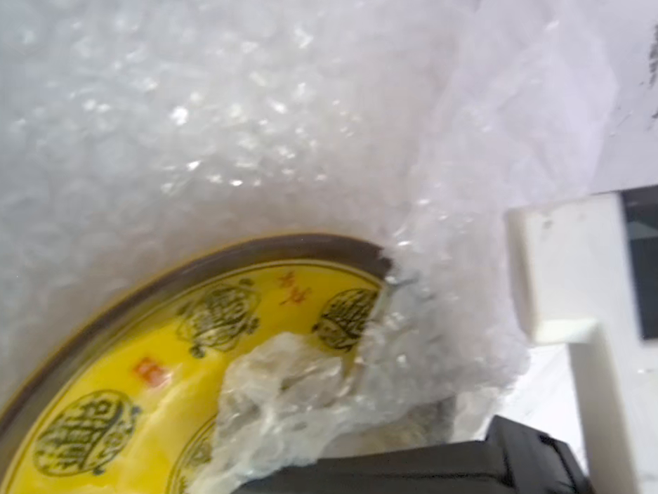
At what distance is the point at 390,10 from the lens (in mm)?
130

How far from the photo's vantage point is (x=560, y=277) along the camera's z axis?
0.316 ft

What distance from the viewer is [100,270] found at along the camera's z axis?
0.11m

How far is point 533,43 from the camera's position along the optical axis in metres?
0.16

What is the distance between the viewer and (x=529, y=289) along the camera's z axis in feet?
0.32

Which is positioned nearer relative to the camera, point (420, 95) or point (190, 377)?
point (190, 377)

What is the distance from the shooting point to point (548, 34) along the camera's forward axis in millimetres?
165

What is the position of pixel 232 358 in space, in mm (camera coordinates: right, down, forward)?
(-25, 28, 125)

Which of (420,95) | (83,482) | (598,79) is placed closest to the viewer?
(83,482)

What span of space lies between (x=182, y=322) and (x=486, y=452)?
0.297 feet

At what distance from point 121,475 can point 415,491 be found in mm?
74

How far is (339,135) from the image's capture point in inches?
5.19

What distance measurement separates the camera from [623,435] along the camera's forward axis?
0.10 m

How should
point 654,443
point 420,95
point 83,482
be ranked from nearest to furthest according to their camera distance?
point 654,443 < point 83,482 < point 420,95

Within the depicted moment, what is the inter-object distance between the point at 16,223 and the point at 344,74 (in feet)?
0.27

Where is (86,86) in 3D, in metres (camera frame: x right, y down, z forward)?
(-0.048, -0.029, 0.099)

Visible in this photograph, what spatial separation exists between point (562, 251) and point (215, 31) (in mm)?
87

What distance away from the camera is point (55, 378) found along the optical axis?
0.337 ft

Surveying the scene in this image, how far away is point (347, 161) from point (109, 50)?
2.45 inches

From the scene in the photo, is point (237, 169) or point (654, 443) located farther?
point (237, 169)

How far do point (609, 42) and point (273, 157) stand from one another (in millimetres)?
153

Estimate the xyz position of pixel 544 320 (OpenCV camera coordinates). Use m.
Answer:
(0.046, 0.015, 0.096)

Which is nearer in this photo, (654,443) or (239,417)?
(654,443)
